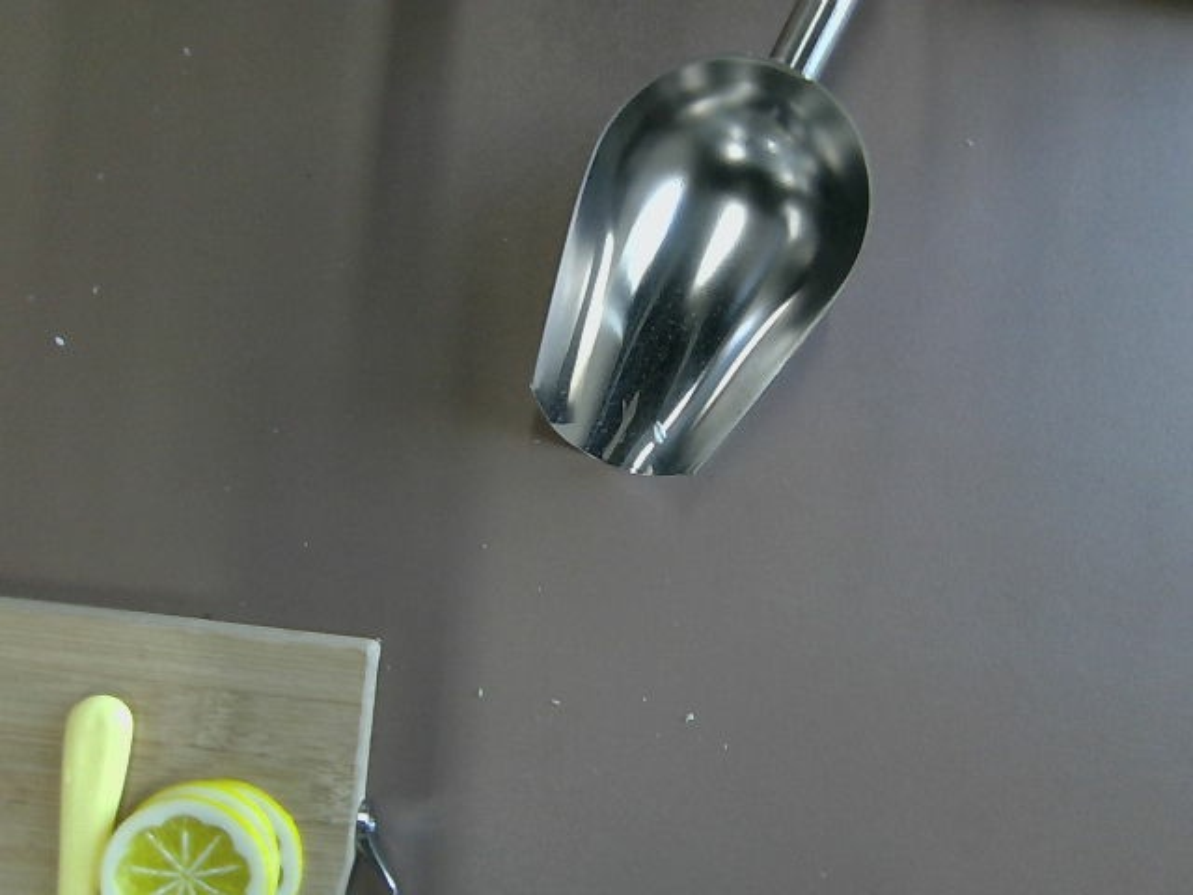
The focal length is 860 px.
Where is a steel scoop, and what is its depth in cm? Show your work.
Location: (722, 206)
Edge pixels: (585, 183), (846, 270)
Size in pixels = sqrt((846 - 585)^2 + (270 - 183)^2) = 275 px
True size ≈ 9.5 cm
Distance = focal length * true size / size in pixels = 860 * 9.5 / 275 = 29.7 cm
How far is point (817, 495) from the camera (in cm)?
33.2
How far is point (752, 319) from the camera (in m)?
0.308
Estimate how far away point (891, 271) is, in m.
0.332
